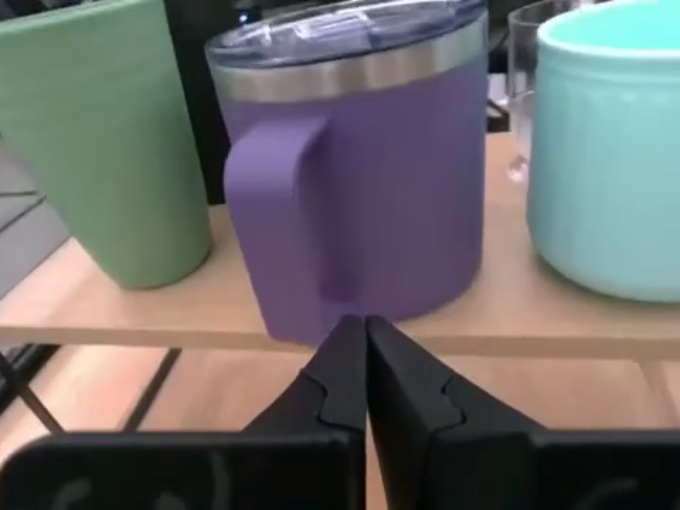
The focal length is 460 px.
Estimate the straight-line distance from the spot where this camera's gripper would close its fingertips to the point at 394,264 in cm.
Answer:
6.3

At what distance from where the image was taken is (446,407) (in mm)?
64

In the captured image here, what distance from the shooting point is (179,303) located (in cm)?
21.8

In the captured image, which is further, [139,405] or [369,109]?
[139,405]

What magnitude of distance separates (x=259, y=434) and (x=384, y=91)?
11.7cm

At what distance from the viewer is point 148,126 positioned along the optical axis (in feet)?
0.62

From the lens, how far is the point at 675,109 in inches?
4.95

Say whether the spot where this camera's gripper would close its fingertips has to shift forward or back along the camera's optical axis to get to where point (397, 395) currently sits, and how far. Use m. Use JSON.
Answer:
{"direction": "back", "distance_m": 0.035}

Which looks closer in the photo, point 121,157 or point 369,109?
point 369,109

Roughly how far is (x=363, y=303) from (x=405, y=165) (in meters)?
0.06

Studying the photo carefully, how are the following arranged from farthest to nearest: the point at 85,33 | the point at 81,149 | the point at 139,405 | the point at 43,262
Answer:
the point at 139,405 > the point at 43,262 > the point at 81,149 > the point at 85,33

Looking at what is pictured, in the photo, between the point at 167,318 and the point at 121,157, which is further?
the point at 167,318

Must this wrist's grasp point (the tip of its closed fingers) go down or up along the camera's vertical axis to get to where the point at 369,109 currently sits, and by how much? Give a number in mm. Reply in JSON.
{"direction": "up", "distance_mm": 63}

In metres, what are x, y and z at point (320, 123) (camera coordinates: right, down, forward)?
(-0.006, -0.038, 0.133)

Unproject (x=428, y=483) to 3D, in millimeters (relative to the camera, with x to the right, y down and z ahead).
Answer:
(12, 31, 62)

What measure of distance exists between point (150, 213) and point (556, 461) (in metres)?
0.21

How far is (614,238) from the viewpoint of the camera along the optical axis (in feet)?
0.51

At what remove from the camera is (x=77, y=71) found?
0.16 meters

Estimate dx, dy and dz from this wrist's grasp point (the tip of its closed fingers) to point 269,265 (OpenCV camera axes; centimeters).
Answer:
(-2.7, -1.7, 2.8)

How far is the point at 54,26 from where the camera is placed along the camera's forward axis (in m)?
0.15

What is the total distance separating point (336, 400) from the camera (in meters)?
0.07

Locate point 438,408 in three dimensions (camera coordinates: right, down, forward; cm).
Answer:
(1.3, 2.1, 6.3)

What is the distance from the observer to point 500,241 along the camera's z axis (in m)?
0.22

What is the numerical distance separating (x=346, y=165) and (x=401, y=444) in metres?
0.09

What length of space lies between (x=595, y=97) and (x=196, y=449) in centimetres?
14.6

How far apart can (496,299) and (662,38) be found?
11.6cm

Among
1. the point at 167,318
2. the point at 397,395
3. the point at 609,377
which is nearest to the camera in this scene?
the point at 397,395
